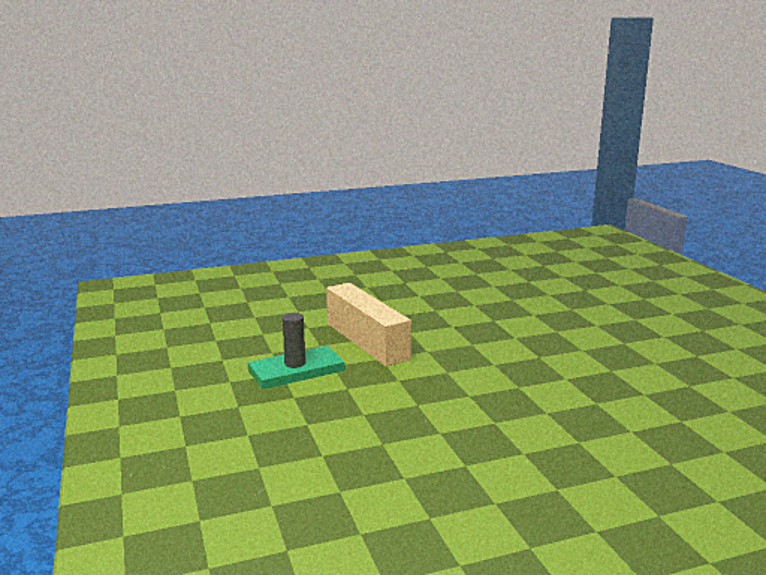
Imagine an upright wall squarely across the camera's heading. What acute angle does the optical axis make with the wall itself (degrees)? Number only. 70
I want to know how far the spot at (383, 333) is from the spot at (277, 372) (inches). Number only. 4
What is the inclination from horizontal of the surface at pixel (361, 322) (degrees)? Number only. 90
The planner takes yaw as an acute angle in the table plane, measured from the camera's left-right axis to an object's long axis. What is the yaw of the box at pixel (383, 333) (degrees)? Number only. 59
